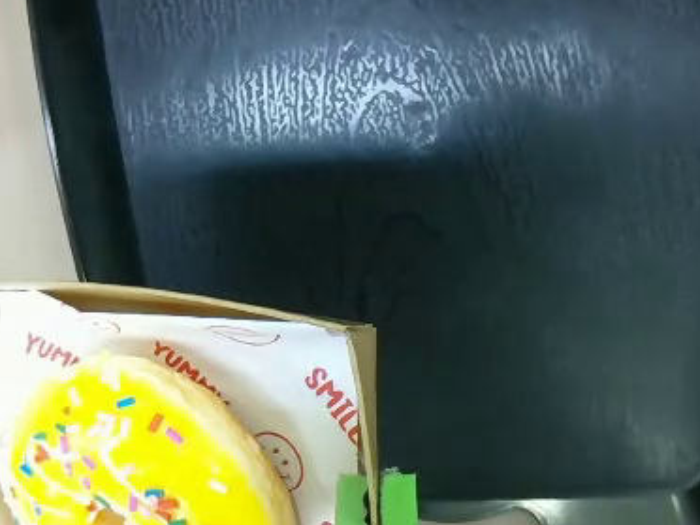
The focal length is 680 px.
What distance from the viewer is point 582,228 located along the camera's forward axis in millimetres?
250

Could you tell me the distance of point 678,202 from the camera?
9.44 inches

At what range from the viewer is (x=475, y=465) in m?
0.290

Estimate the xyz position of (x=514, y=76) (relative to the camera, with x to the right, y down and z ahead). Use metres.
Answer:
(0.059, -0.068, 0.238)

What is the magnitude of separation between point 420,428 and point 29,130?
0.220 meters

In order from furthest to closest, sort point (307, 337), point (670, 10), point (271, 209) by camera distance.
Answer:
point (271, 209)
point (670, 10)
point (307, 337)

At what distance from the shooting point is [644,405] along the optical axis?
267 millimetres

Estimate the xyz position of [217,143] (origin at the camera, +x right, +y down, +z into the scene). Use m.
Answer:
(-0.052, -0.047, 0.265)

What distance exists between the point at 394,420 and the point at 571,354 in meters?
0.081

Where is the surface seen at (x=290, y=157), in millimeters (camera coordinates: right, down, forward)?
(-23, -41, 261)

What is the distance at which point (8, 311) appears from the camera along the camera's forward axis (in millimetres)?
149

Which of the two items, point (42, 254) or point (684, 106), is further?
point (42, 254)

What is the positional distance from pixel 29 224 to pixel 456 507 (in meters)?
0.239

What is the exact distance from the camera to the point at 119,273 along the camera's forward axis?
283mm

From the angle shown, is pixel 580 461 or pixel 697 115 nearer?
pixel 697 115

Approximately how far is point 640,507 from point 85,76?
0.306m

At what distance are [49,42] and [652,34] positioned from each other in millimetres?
227

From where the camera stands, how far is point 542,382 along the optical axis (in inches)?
10.70

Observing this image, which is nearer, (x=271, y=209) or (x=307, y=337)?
(x=307, y=337)

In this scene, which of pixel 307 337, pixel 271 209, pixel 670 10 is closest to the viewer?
pixel 307 337

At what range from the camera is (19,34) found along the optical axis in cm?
26.9

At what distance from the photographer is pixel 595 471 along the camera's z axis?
281 mm

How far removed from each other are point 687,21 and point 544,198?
8.8cm
